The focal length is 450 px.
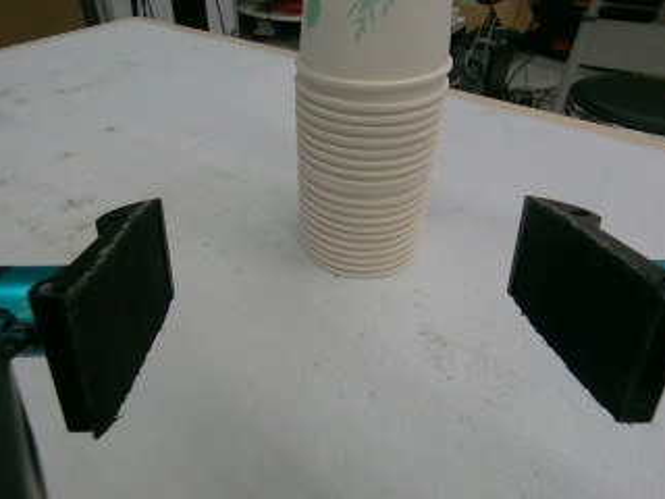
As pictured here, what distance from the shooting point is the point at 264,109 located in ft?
1.395

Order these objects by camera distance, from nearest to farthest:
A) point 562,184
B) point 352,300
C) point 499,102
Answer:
1. point 352,300
2. point 562,184
3. point 499,102

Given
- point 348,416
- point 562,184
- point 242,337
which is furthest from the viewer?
point 562,184

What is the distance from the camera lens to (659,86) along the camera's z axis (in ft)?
3.554

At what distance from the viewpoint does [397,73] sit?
0.185 metres

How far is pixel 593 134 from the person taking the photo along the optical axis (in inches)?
15.89

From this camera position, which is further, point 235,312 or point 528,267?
point 235,312

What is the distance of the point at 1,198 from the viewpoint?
0.982 feet

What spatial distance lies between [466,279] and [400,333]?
5.7cm

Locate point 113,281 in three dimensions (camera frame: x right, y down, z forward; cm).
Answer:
(-4.0, 0.6, 7.9)

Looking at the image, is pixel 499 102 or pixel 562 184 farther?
pixel 499 102

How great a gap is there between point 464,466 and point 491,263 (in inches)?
4.93

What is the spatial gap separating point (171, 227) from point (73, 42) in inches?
18.11

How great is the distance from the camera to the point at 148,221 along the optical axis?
0.318 ft

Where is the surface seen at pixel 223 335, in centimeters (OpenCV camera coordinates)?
(-5.4, 4.2, 21.8)

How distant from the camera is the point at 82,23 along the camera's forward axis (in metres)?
1.881

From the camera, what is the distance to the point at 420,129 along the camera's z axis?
0.204 metres

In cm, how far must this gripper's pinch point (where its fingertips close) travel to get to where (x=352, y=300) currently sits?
12.9

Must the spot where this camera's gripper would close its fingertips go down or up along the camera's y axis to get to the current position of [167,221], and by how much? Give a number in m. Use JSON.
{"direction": "up", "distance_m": 0.024}

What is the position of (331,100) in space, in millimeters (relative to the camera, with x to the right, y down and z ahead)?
(-1, -64, 195)

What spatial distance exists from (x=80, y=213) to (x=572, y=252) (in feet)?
0.960

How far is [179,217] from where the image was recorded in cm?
28.9

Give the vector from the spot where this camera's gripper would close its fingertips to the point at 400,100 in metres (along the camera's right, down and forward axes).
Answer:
(0.026, -0.069, 0.079)

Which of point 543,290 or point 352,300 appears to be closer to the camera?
point 543,290

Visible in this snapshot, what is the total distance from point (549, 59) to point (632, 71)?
3.168ft

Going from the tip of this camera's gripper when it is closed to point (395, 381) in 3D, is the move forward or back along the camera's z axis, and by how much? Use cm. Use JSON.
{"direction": "forward", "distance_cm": 9.1}

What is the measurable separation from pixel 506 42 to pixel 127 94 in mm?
1610
